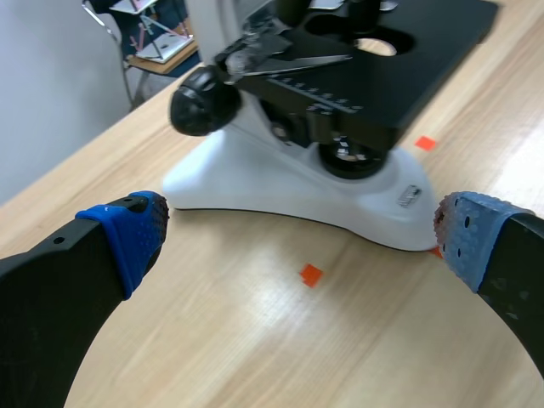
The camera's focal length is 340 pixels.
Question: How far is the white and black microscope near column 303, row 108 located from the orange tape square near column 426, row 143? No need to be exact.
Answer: ~254 mm

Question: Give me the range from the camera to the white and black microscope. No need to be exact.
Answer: ~198 mm

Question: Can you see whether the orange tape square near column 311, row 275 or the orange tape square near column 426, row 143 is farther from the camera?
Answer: the orange tape square near column 426, row 143

